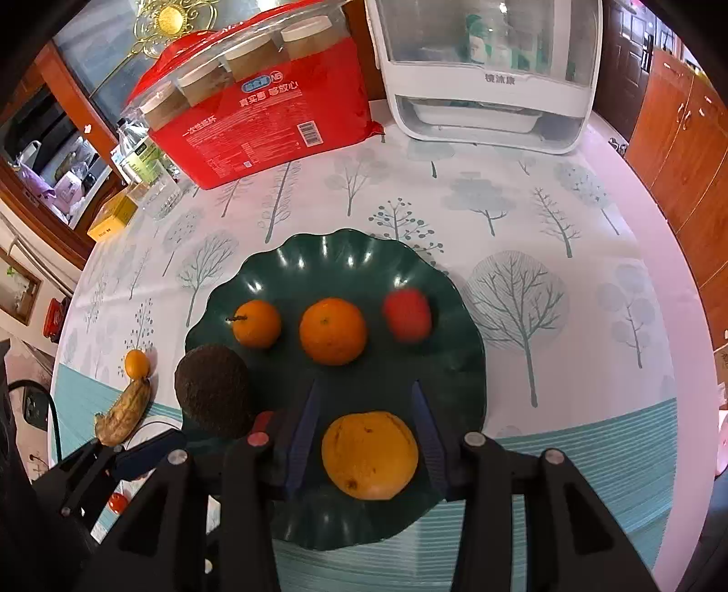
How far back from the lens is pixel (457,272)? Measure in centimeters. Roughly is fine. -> 22
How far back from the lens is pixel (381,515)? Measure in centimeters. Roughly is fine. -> 14
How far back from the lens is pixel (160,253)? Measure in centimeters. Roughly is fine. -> 32
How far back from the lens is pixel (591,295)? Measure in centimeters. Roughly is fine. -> 18
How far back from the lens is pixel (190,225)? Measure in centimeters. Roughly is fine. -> 33
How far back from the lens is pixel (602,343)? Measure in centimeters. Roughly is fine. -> 16
